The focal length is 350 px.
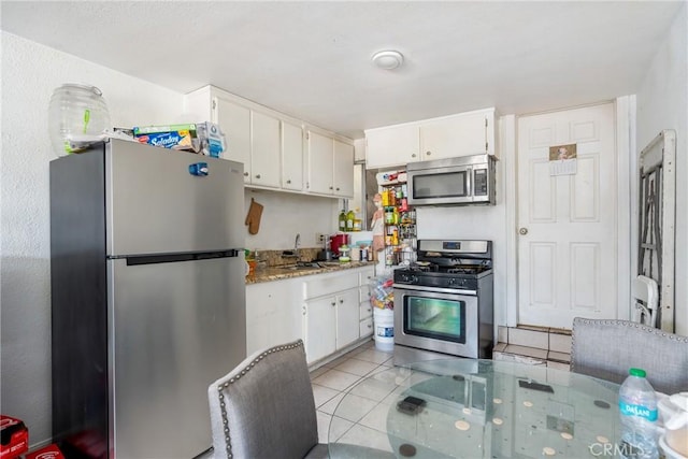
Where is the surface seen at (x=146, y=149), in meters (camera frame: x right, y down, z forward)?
(-0.95, -0.38, 1.69)

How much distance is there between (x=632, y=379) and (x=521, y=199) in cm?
250

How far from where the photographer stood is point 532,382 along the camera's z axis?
1.57 meters

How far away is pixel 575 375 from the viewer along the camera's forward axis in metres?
1.51

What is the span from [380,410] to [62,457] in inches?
59.8

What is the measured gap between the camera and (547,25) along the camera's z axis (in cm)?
177

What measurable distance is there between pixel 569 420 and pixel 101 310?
1.95 meters

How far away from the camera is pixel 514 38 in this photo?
1.89m

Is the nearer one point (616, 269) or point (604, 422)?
point (604, 422)

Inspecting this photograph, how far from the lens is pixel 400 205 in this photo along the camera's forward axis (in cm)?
376

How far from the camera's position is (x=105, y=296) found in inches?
61.8

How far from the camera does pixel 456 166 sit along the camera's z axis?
10.0ft

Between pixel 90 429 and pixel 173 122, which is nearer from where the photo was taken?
pixel 90 429

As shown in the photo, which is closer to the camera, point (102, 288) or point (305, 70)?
point (102, 288)

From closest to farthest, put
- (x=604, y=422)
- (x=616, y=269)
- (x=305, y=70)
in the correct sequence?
(x=604, y=422) → (x=305, y=70) → (x=616, y=269)

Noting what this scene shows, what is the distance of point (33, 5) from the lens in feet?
5.23

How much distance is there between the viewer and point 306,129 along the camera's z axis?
10.9ft

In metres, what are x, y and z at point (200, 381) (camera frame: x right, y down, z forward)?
(-0.78, 0.82, 1.89)

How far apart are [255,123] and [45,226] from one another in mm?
1521

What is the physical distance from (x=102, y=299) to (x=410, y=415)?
1.42m

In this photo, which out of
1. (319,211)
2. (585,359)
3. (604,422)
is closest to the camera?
(604,422)

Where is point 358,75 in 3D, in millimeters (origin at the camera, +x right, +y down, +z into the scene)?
(96, -1022, 2324)

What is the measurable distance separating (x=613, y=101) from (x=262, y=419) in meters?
3.40
